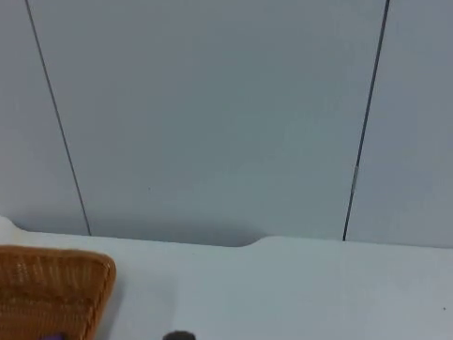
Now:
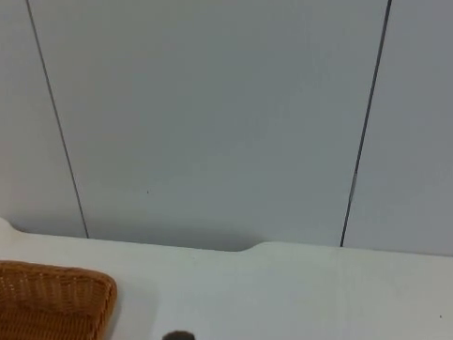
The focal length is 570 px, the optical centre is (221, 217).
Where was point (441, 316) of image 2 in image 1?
[445, 309]
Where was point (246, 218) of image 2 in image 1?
[248, 213]
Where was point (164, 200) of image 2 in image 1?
[166, 196]
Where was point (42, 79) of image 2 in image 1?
[42, 76]
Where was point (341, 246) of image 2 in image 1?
[344, 240]
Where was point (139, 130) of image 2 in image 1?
[139, 126]
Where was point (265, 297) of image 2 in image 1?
[269, 291]
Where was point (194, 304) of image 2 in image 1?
[197, 300]
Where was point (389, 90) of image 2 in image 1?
[390, 82]
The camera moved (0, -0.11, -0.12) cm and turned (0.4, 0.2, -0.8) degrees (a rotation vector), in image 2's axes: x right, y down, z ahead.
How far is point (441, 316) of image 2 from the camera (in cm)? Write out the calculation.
In image 1: (445, 309)
Lens distortion: small
Corrected for the turn = (445, 309) rotated by (-0.4, -0.2, 0.8) degrees = (442, 316)
Disparity in x = 442 - 441 = 1 px, too small to triangulate
Estimated depth ≈ 75.9 cm
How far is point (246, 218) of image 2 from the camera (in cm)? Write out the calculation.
In image 1: (248, 213)
Lens distortion: small
Corrected for the turn = (248, 213) rotated by (-0.4, -0.2, 0.8) degrees = (246, 217)
Disparity in y = 217 - 218 = -1 px, too small to triangulate
Estimated depth ≈ 83.3 cm
